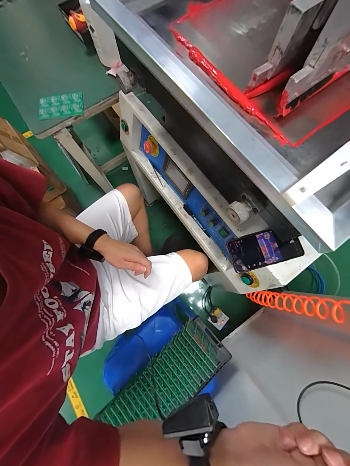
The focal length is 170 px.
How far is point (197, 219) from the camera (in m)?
0.570
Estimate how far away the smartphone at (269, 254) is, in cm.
39.9
